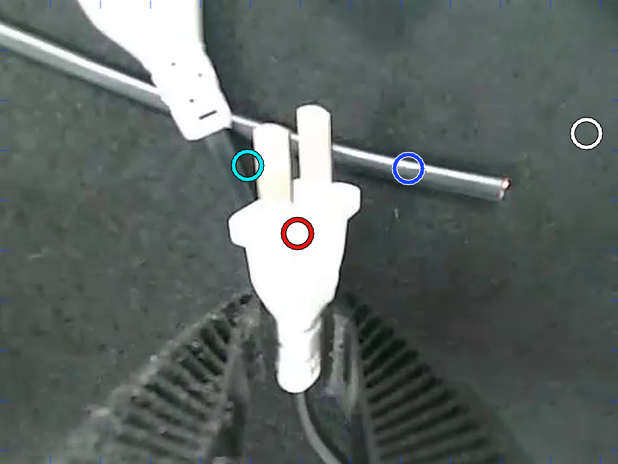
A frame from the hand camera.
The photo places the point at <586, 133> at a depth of 12.3 centimeters.
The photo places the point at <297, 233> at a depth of 11.1 centimeters.
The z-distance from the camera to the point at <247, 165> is 13.0 centimeters.
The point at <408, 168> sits 12.7 centimeters from the camera.
